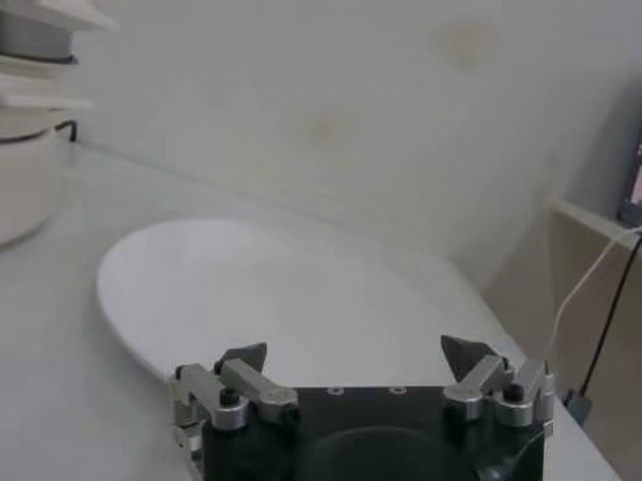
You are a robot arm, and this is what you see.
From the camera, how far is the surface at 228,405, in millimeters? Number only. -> 145
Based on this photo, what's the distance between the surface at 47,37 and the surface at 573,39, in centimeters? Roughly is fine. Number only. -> 67
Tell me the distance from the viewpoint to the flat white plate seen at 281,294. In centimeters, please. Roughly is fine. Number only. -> 42
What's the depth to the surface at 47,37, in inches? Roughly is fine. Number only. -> 12
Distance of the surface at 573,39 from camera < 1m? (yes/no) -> yes
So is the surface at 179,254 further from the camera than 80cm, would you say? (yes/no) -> no
